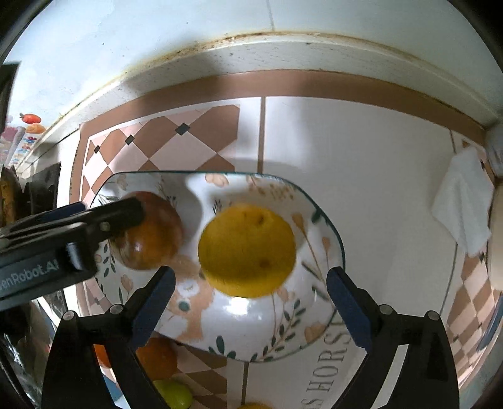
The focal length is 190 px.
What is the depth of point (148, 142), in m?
0.190
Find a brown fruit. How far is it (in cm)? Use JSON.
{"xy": [147, 246], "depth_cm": 11.8}
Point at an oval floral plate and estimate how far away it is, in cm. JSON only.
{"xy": [266, 328], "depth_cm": 14.9}
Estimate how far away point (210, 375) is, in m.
0.174
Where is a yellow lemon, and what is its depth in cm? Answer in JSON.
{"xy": [247, 246], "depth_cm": 9.8}
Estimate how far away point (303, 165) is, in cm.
15.5
